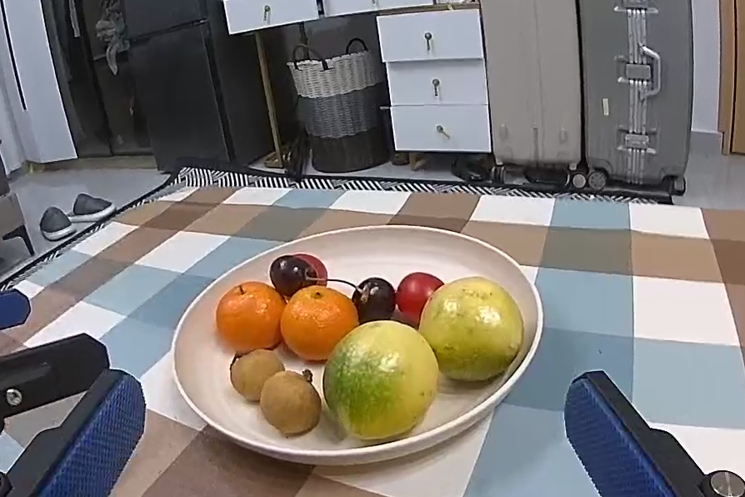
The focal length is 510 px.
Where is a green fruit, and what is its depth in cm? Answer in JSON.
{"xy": [382, 380], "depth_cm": 19.4}
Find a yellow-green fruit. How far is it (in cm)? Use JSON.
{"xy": [471, 328], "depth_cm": 21.6}
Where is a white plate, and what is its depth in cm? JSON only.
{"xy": [198, 368], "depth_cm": 26.2}
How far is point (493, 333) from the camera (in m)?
0.213
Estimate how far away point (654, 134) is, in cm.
136.3
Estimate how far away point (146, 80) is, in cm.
224.9
